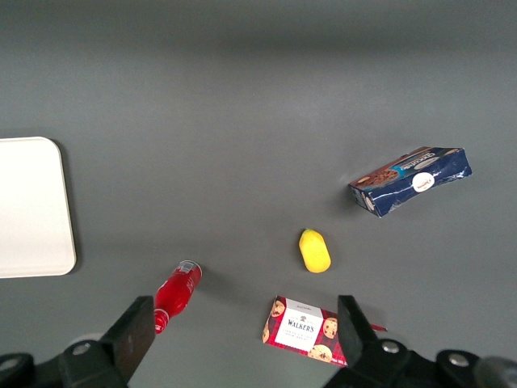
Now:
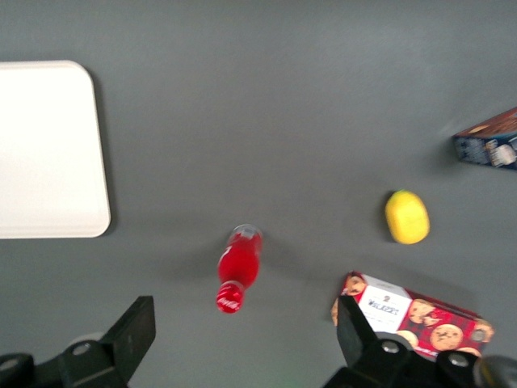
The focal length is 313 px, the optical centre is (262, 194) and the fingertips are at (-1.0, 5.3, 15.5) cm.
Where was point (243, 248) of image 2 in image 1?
[177, 281]
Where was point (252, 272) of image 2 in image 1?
[181, 302]
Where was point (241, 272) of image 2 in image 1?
[170, 301]
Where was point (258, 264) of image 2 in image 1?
[189, 294]
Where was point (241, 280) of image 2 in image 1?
[169, 308]
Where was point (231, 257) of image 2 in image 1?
[165, 289]
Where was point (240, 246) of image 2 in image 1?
[174, 280]
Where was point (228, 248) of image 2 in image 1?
[165, 281]
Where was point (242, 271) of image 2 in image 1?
[171, 301]
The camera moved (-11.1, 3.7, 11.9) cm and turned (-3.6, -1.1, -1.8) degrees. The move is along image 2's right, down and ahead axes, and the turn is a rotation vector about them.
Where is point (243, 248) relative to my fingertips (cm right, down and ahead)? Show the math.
Match in image 1: (177, 281)
Lens distortion: small
Corrected for the turn = (177, 281) rotated by (3.6, 1.1, 1.8) degrees = (182, 257)
Parallax in x = 182 - 243 = -61 px
Pixels from centre = 182 - 262 = -80 px
Depth = (focal length * move right - pixels from centre * move ahead) / parallax = (313 * (-11.1) - (-80) * 11.9) / (-61) = (-3474.3 - (-952)) / (-61) = -2522.3 / (-61) = 41.3 cm
Right of the camera = (x - centre x) * depth / focal length = (243 - 262) * 41.3 / 313 = -2.5 cm
Down from the camera = (y - centre y) * depth / focal length = (248 - 194) * 41.3 / 313 = 7.1 cm
From the fingertips = (right, down, depth) - fingertips = (-2.5, 7.1, 41.3) - (-1.0, 5.3, 15.5) = (-1.5, 1.8, 25.8) cm
Would closing now pinch that exact spot? no
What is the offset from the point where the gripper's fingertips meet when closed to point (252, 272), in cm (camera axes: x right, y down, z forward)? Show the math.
Match in image 1: (181, 302)
Lens distortion: small
Corrected for the turn = (181, 302) rotated by (3.6, 1.1, 1.8) degrees = (186, 278)
Parallax in x = 186 - 252 = -66 px
Pixels from centre = 186 - 262 = -76 px
Depth = (focal length * move right - pixels from centre * move ahead) / parallax = (313 * (-11.1) - (-76) * 11.9) / (-66) = (-3474.3 - (-904.4)) / (-66) = -2569.9 / (-66) = 38.9 cm
Right of the camera = (x - centre x) * depth / focal length = (252 - 262) * 38.9 / 313 = -1.2 cm
Down from the camera = (y - centre y) * depth / focal length = (272 - 194) * 38.9 / 313 = 9.7 cm
From the fingertips = (right, down, depth) - fingertips = (-1.2, 9.7, 38.9) - (-1.0, 5.3, 15.5) = (-0.2, 4.4, 23.4) cm
Would closing now pinch that exact spot? no
